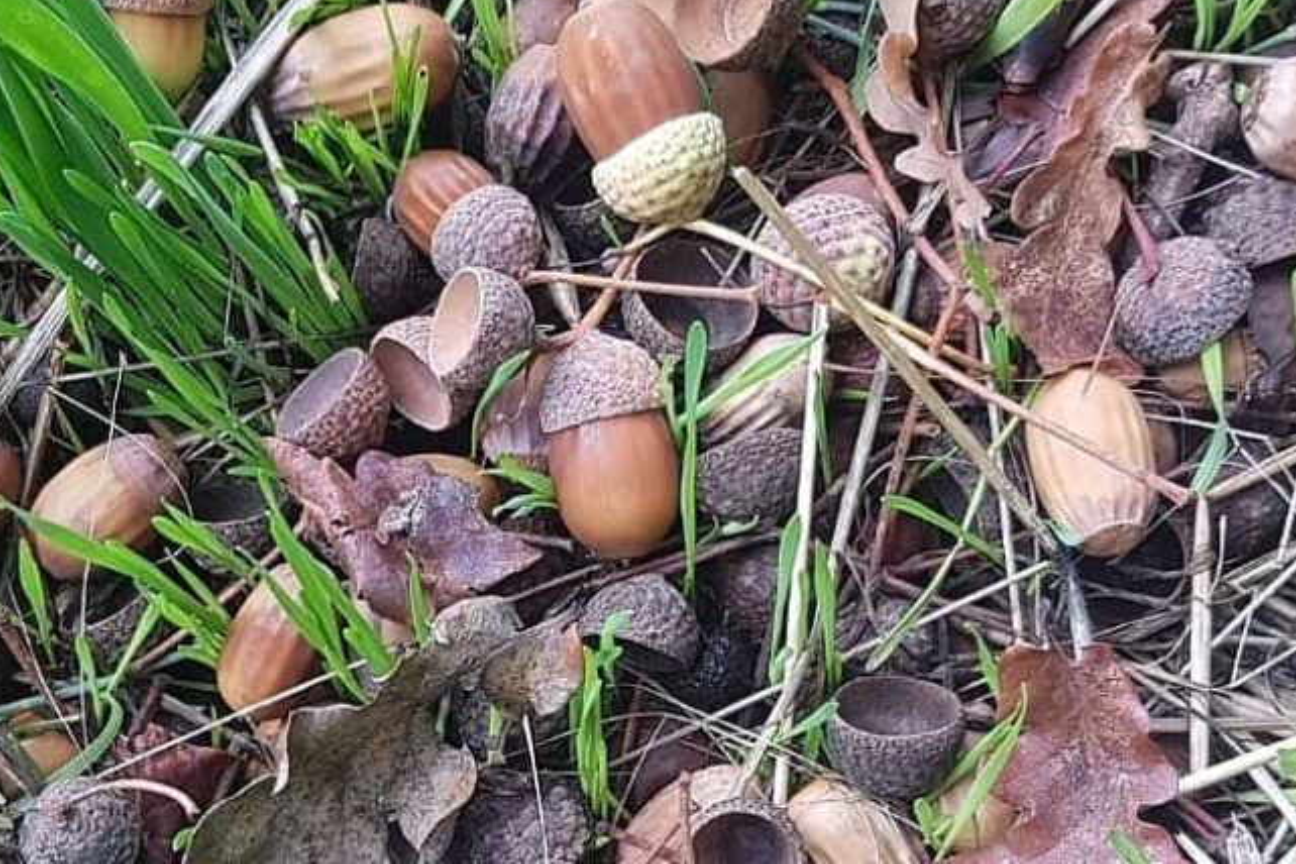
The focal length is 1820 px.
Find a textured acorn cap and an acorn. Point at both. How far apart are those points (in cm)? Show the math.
Textured acorn cap: at (1179, 301), depth ≈ 22.7 cm
Acorn: at (640, 116), depth ≈ 23.9 cm
Offset in the image plane ≈ 7.1 cm
Depth offset = 23.9 - 22.7 = 1.2 cm
Total distance = sqrt(offset in the image plane^2 + depth offset^2) = sqrt(7.1^2 + 1.2^2) = 7.2 cm
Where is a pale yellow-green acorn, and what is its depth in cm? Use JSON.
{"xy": [162, 5], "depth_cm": 26.1}
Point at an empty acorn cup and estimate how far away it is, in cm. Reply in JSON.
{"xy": [895, 735], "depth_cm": 21.6}
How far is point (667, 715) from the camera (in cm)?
22.7
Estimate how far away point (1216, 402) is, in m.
0.226
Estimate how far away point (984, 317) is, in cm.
23.4
